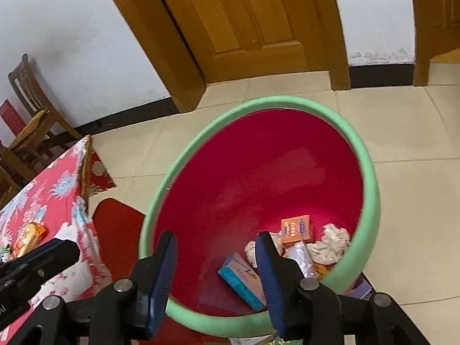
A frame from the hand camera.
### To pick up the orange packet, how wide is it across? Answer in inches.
Approx. 2.0 inches.

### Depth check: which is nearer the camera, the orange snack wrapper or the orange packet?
The orange snack wrapper.

